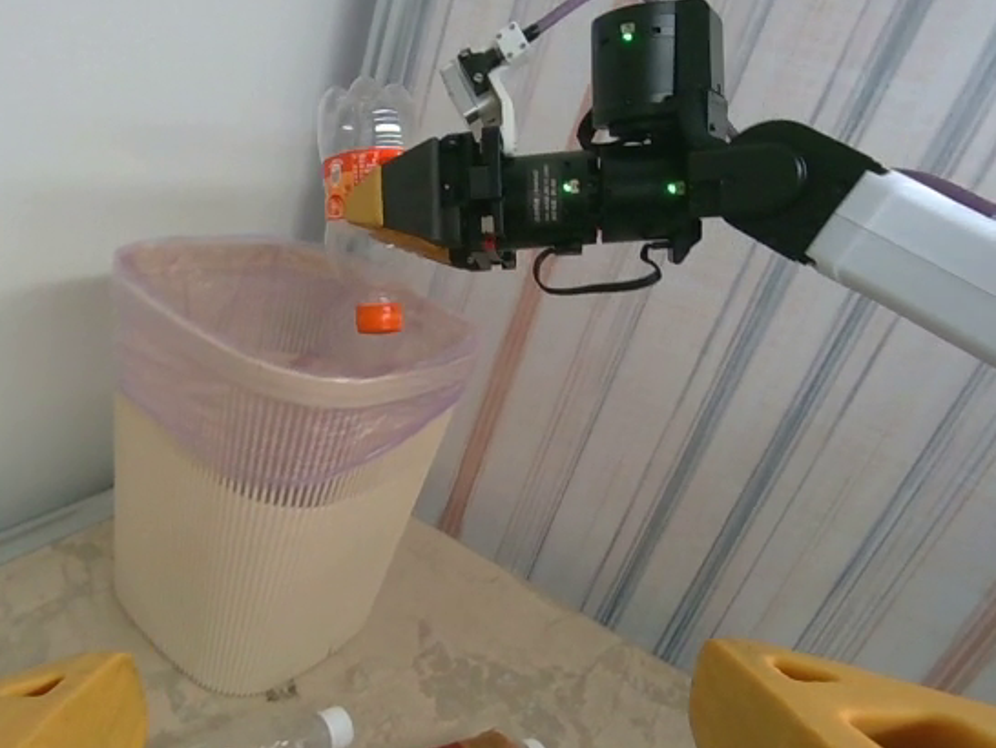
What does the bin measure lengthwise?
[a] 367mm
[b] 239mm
[a]
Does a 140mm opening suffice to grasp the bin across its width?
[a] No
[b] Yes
[a]
